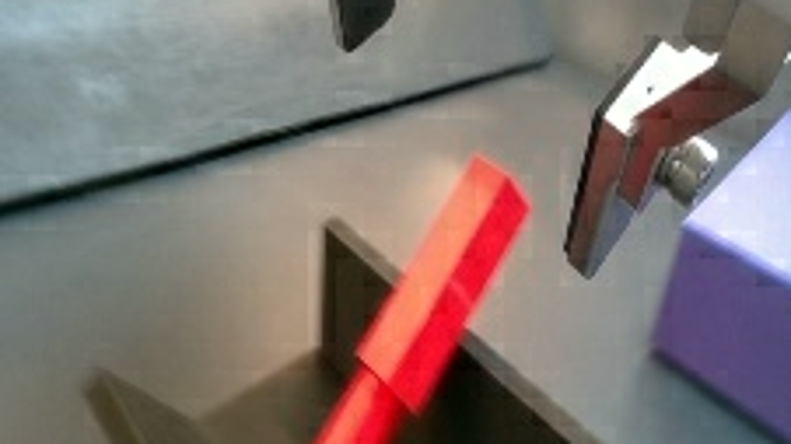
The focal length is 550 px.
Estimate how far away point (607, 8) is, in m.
0.544
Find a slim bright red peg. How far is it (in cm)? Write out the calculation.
Position in the image: (407, 351)
Opposite edges: (362, 362), (427, 396)
Size in pixels = √((427 - 362)² + (396 - 362)²) = 73 px
Physical size ≈ 1.9 cm
Depth = focal length · physical size / size in pixels = 550 · 1.9 / 73 = 14.3 cm
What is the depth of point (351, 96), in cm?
39.2
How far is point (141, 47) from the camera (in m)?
0.304
